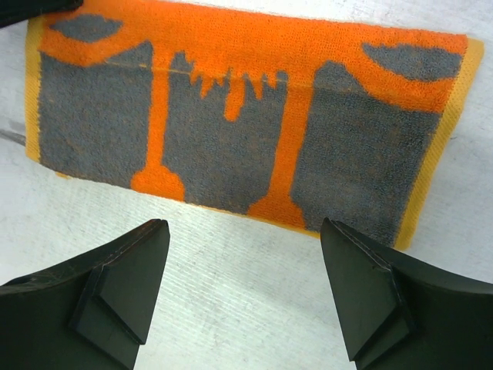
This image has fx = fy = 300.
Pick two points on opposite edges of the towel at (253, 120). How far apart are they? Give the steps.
Real size ~ 29.2 cm
Opposite edges: (25, 94), (445, 143)
Apparent size = sqrt((445 - 25)**2 + (143 - 94)**2) = 423 px
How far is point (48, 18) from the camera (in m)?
0.204
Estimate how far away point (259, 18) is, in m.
0.177
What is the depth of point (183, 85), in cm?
19.4
